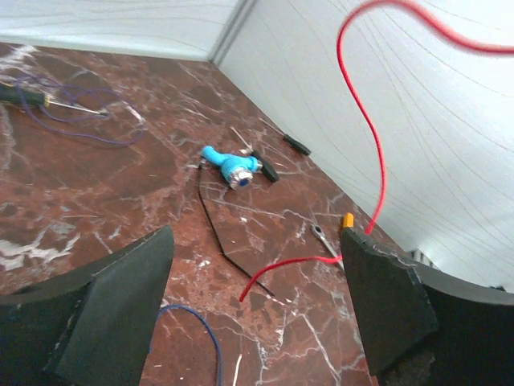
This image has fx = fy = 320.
<question>How much farther forward along the gripper's pointing direction is the small wrench than the fingertips? In centimetres, please.</question>
<answer>22.4</answer>
<question>The screwdriver at pixel (10, 96) right of the gripper?</question>
<answer>nope</answer>
<question>How far to the side of the end effector does the small wrench lie? In centimetres, please. Count right as positive.</question>
<answer>+11.0</answer>
<question>Is the gripper going to be short of the screwdriver at pixel (10, 96) even after moving 40 centimeters in the direction it points?</question>
<answer>nope</answer>
